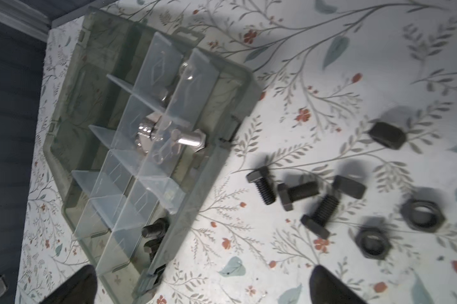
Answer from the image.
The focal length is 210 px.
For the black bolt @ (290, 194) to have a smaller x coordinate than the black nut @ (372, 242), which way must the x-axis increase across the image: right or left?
Right.
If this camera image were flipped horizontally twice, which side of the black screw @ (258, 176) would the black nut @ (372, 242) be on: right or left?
Right.
